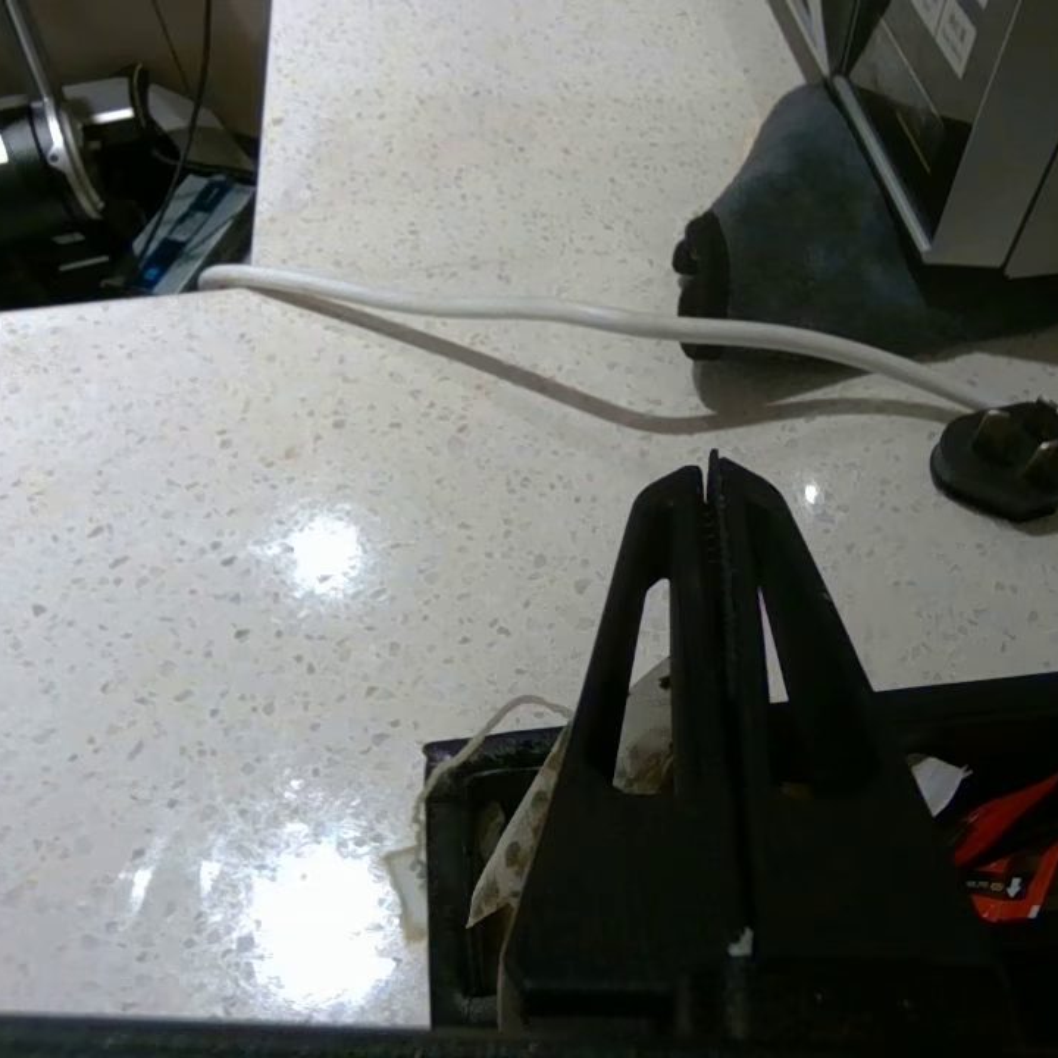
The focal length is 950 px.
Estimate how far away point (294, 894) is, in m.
0.223
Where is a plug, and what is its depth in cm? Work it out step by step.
Position in the image: (1001, 453)
Edge pixels: (992, 408), (1014, 521)
Apparent size = √((1014 − 992)² + (521 − 408)²) = 115 px
True size ≈ 3.6 cm
Depth = focal length × true size / apparent size = 950 × 3.6 / 115 = 29.7 cm
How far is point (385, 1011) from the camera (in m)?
0.211
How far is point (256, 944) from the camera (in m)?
0.217
